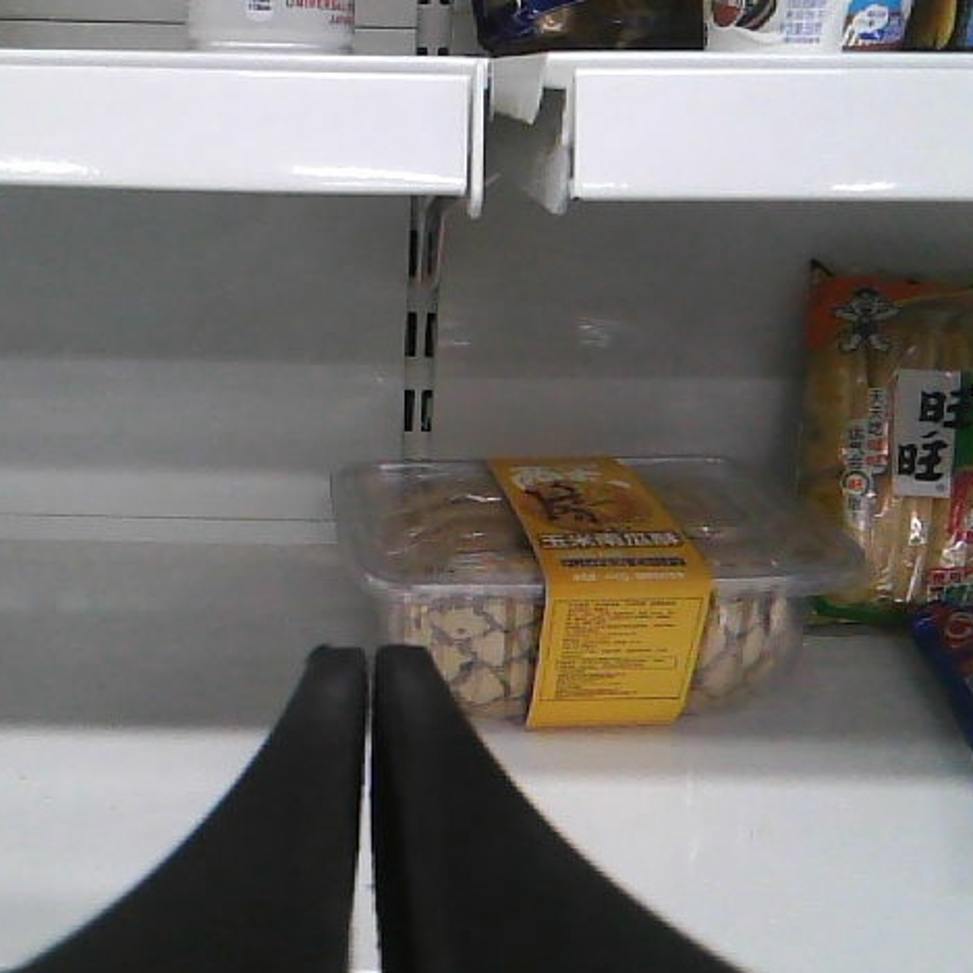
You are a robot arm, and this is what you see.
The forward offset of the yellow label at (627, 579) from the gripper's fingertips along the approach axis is 29.5 centimeters.
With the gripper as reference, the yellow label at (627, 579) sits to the right.
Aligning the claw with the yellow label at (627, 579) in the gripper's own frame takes 11.4 centimeters right and 13.4 centimeters down.
